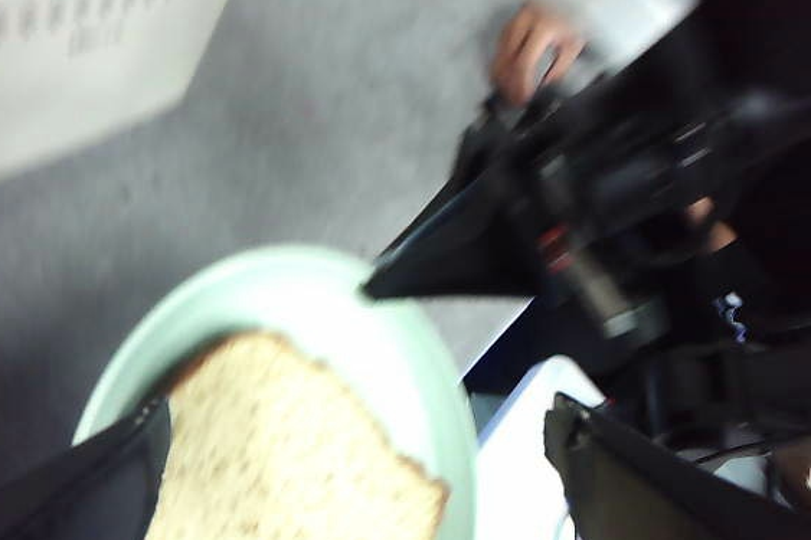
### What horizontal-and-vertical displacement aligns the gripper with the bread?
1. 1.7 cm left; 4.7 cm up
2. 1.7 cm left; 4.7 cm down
2

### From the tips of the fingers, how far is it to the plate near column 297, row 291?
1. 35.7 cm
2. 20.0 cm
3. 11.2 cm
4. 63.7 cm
3

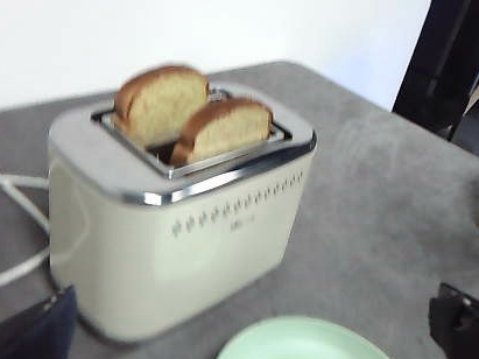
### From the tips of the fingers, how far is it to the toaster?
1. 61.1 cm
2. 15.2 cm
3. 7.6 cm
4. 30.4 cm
4

